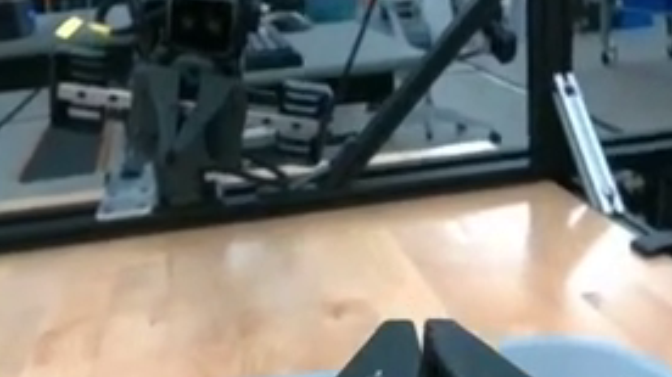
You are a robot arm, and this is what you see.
Tell me the distance between the camera and the surface at (278,62). (Unit: inches)
46.1 inches
Tell me which of the surface at (25,40) and the surface at (539,103) sits nearer to the lens.
the surface at (539,103)
How far from the camera would you say the surface at (164,100) is? (Unit: inches)
19.5 inches
How far from the surface at (278,62) is the surface at (164,100)? (Unit: inches)
27.1 inches
How far does the camera sit from the surface at (174,356)? (Unit: inches)
20.1 inches
